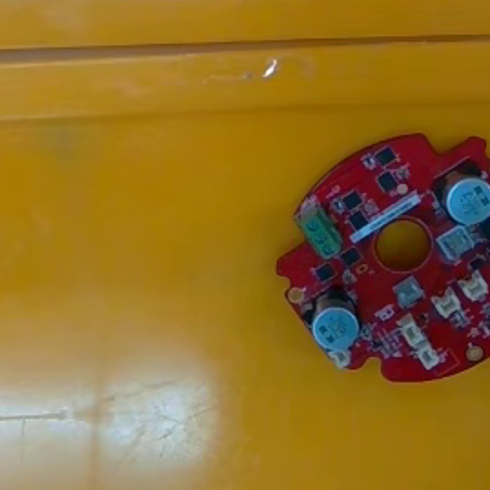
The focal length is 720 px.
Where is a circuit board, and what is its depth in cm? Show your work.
Pixel: (470, 288)
Endpoints: (348, 157), (482, 359)
Size in pixels = √((482 - 348)² + (359 - 157)²) = 242 px
True size ≈ 9.1 cm
Distance from the camera = focal length × true size / size in pixels = 720 × 9.1 / 242 = 27.1 cm
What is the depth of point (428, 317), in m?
0.26
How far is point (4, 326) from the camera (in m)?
0.27
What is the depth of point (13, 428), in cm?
28.8
